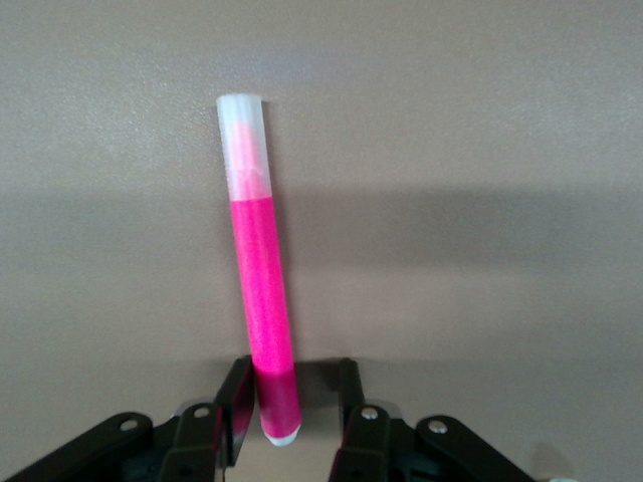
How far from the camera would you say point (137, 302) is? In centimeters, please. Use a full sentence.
Point (137, 302) appears at a camera distance of 15.5 cm.
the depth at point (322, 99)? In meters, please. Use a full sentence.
Point (322, 99) is at a depth of 0.140 m.
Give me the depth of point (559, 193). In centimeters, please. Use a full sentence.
The distance between the lens and point (559, 193) is 14.5 cm.
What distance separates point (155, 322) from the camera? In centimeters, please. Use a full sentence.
Along the camera's viewing axis, point (155, 322) is 15.6 cm out.
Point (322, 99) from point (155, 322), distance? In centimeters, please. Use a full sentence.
Going straight from point (322, 99) to point (155, 322) covers 10.9 cm.
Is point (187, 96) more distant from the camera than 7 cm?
Yes
